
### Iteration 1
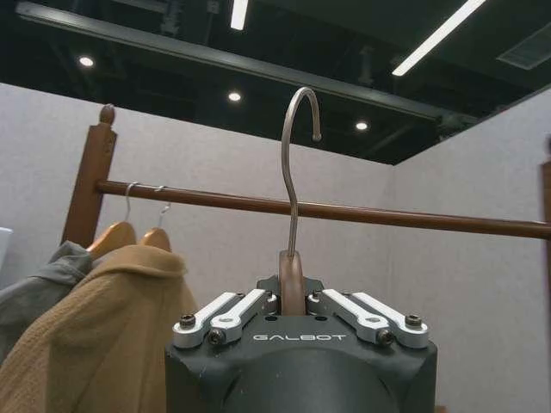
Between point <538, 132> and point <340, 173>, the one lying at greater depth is point <340, 173>.
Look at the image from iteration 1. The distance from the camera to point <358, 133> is 5.83 m.
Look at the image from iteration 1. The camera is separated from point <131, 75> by 4.89 m.

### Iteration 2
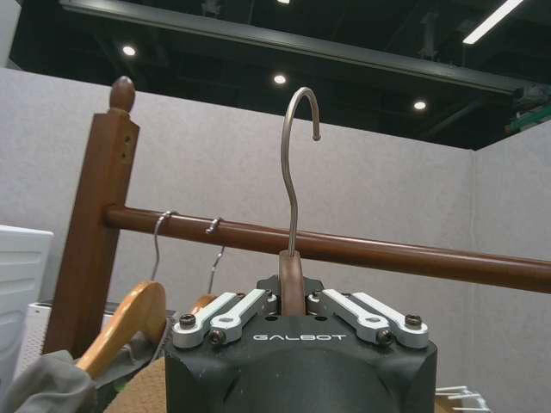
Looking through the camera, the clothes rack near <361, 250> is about 0.29 m away.
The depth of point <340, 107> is 4.96 m.
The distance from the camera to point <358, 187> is 1.94 m.

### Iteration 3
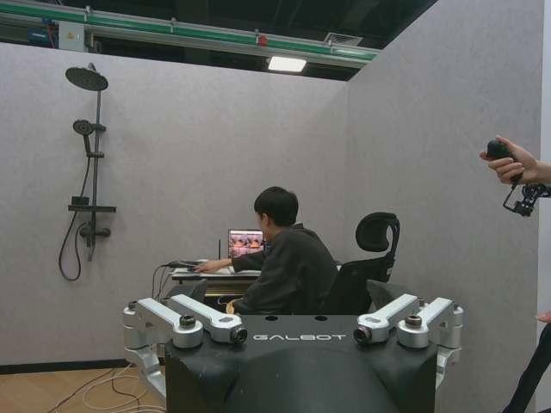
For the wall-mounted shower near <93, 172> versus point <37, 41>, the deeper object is point <37, 41>.
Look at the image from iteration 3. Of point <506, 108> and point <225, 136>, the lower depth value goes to point <506, 108>.
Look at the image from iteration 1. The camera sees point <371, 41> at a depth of 4.09 m.
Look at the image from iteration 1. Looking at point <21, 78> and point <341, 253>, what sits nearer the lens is point <341, 253>.
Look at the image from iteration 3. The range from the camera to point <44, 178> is 2.21 m.
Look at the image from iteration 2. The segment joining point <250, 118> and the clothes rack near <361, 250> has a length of 1.72 m.
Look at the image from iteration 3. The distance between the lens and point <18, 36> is 4.02 m.
